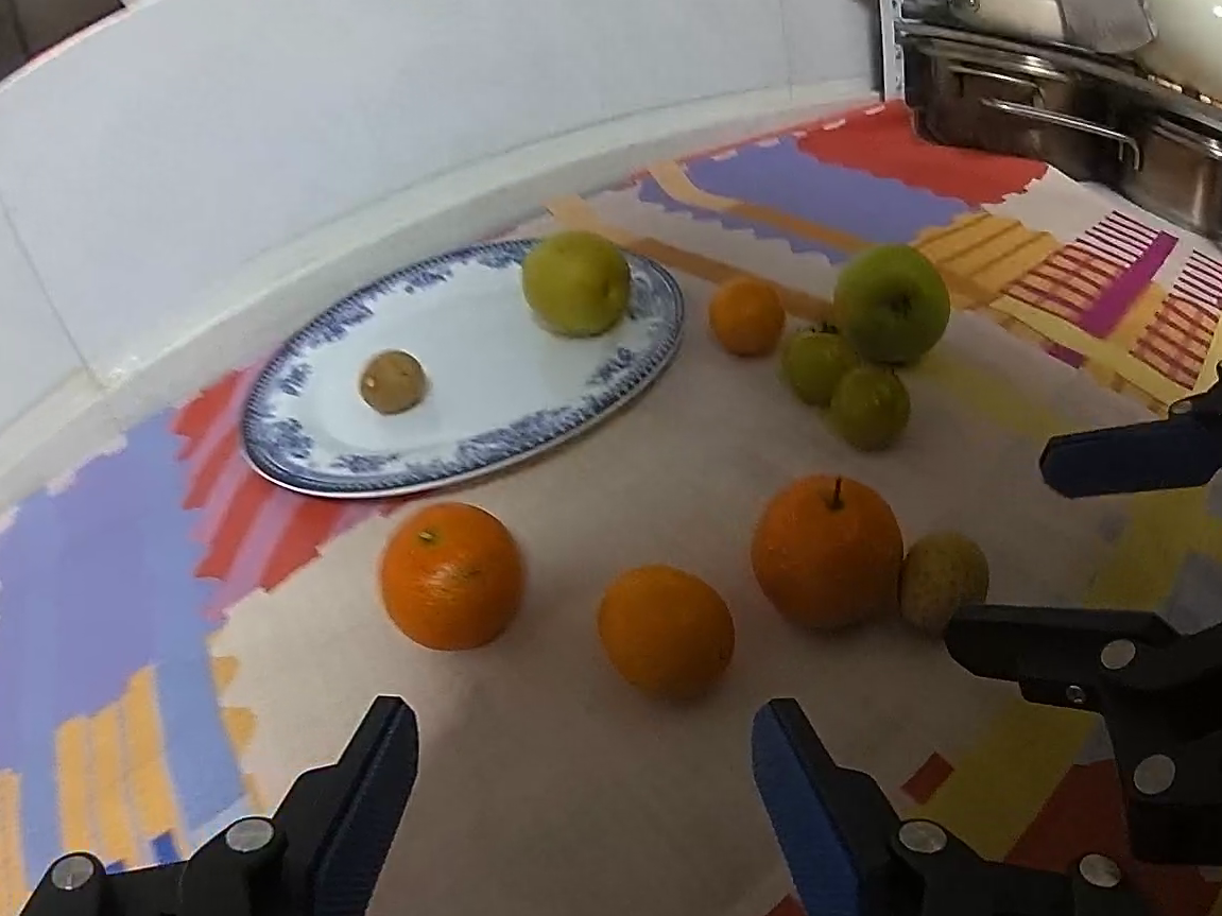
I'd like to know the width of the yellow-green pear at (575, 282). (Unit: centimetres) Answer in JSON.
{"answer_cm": 4.9}
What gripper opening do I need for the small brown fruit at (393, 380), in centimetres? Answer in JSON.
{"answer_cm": 2.8}
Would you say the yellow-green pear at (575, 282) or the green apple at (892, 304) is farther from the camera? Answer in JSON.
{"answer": "yellow-green pear"}
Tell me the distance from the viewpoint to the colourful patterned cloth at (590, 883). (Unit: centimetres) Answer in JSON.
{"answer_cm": 13.5}
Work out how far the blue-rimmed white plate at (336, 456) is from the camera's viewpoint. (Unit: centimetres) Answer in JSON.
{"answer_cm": 25.2}
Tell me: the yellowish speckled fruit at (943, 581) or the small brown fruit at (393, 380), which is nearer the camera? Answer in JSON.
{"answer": "yellowish speckled fruit"}
